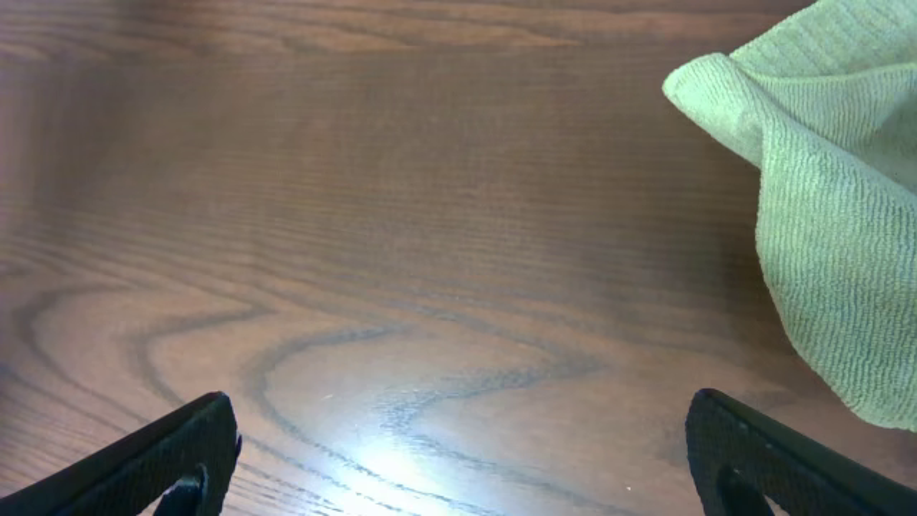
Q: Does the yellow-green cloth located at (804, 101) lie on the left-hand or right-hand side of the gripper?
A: Pretty sure it's right.
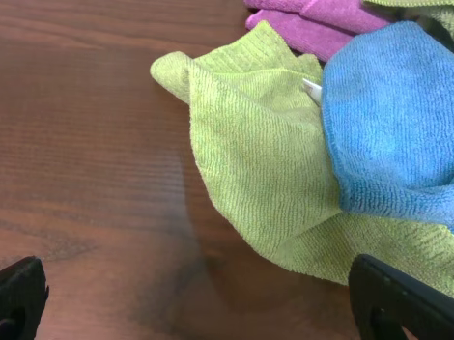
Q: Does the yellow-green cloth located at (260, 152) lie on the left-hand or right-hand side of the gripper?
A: Pretty sure it's right.
